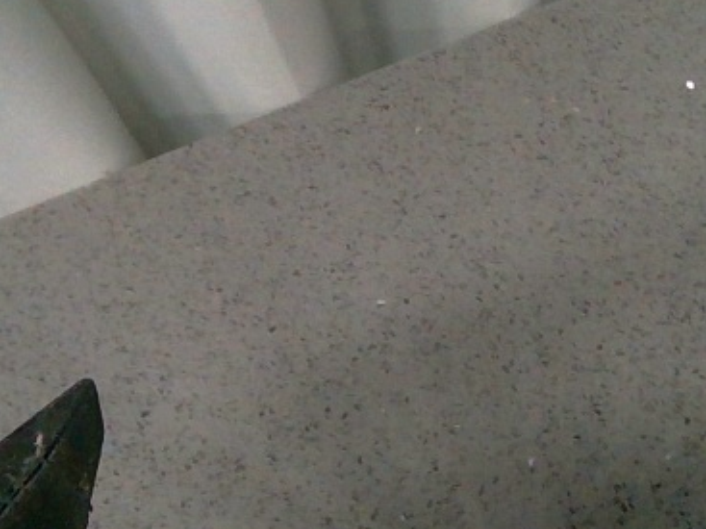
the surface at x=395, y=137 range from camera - 0.352 m
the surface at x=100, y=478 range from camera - 0.306 m
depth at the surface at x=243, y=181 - 0.359 m
